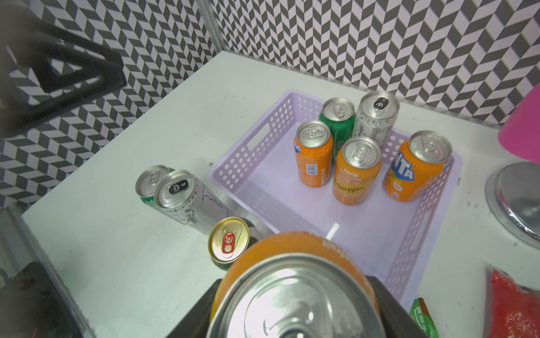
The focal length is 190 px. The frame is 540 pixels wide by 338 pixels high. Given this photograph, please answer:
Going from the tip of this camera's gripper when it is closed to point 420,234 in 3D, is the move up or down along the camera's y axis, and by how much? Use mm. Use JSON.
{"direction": "down", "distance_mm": 24}

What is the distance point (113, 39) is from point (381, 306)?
0.728 metres

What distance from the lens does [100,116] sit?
0.520 meters

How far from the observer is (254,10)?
0.539m

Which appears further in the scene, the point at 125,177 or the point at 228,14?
the point at 228,14

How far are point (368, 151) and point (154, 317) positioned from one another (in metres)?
0.412

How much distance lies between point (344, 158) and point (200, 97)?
495 mm

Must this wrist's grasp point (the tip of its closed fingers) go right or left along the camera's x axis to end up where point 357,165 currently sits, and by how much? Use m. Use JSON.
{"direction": "right", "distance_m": 0.099}

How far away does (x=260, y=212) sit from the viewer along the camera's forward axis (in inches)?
14.40

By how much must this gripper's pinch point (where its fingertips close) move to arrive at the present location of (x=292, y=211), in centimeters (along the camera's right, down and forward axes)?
(1.4, 1.2, 26.5)

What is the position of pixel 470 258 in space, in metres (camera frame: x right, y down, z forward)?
(0.290, 0.119, 0.292)

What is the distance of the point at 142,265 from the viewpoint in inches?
13.54

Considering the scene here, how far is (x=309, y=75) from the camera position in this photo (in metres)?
0.582

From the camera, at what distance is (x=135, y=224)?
0.385 m

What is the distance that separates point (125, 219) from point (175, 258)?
6.10 inches

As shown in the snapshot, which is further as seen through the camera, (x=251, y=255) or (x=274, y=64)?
(x=274, y=64)

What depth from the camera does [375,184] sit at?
366 mm

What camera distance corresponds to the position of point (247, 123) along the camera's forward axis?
1.609 ft

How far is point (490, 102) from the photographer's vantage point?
386 millimetres

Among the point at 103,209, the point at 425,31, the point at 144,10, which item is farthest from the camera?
the point at 144,10

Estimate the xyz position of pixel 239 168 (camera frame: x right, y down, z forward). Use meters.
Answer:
(-0.089, -0.015, 0.388)

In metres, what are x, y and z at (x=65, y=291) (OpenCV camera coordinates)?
(-0.390, 0.191, 0.338)

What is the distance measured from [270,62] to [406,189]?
0.555m

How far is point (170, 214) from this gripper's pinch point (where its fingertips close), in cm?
21.3

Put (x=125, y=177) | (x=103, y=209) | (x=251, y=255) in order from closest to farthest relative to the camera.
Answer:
1. (x=251, y=255)
2. (x=103, y=209)
3. (x=125, y=177)

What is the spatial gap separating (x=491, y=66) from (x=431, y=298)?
15.87 inches
